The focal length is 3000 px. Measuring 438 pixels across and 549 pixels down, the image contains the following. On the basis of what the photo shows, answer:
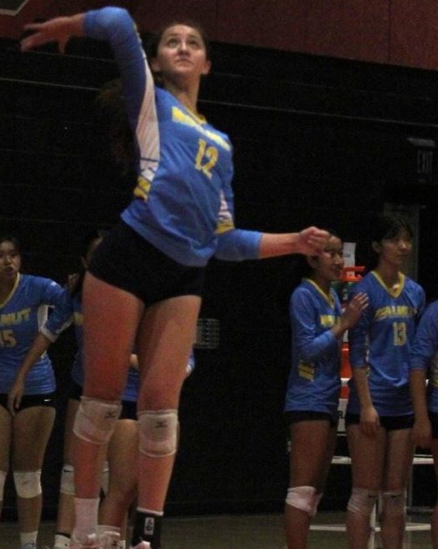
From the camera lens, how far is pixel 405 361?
52.1ft

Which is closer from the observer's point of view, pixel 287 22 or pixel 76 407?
pixel 76 407

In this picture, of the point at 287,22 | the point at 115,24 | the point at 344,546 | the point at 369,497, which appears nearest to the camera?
the point at 115,24

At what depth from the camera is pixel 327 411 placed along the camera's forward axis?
50.7ft

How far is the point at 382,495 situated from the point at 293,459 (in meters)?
0.59

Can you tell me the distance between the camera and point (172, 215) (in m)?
9.72

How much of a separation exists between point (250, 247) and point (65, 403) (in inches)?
481

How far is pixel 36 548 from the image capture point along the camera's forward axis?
17.0 meters

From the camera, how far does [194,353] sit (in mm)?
23097

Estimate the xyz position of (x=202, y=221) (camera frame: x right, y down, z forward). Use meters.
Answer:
(-0.05, -0.17, 9.82)

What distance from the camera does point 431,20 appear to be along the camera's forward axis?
25.9 m

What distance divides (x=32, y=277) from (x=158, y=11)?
631 cm

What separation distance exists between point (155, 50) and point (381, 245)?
5669 mm

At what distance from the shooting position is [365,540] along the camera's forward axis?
1560cm

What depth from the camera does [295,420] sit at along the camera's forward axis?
50.9 ft

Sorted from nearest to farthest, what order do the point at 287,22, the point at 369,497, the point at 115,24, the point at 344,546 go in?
the point at 115,24, the point at 369,497, the point at 344,546, the point at 287,22

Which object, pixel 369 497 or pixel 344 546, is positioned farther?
pixel 344 546

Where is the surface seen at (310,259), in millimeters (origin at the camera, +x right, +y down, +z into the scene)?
(466, -79, 15360)

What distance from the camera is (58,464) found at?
2202 cm

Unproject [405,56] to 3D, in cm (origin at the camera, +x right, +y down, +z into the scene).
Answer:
(160, -187, 2567)

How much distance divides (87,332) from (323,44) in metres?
15.0

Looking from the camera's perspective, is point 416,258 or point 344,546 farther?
point 416,258

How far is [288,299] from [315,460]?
1.57m
